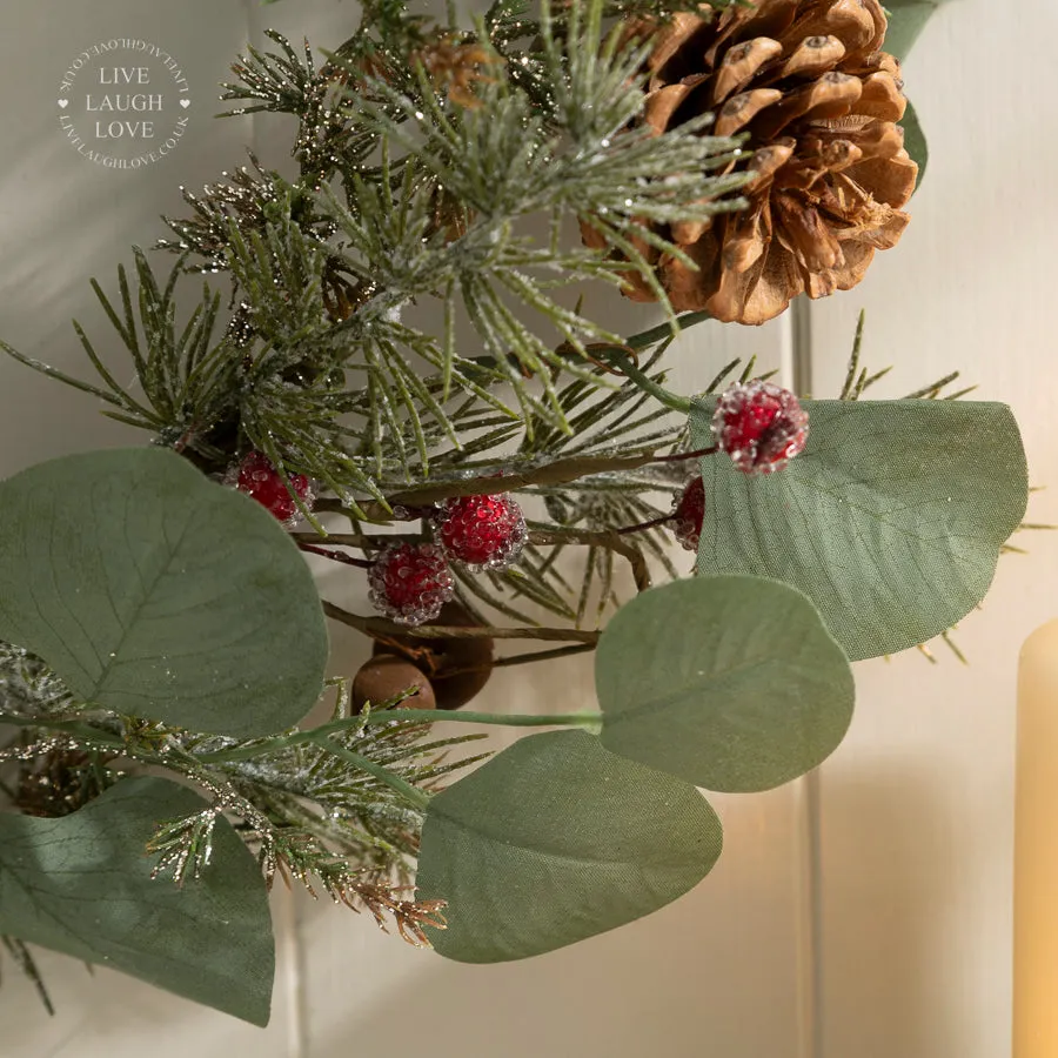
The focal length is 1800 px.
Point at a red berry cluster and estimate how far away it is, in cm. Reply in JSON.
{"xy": [459, 542], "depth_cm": 25.7}
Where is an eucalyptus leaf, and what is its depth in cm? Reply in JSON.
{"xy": [872, 515], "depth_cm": 25.0}
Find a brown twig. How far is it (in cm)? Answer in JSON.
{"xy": [453, 630], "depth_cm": 28.1}
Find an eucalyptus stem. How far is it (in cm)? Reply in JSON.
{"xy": [486, 718], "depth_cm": 23.2}
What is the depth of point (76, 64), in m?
0.28
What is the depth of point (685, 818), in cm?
24.6
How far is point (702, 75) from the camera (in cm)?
24.1
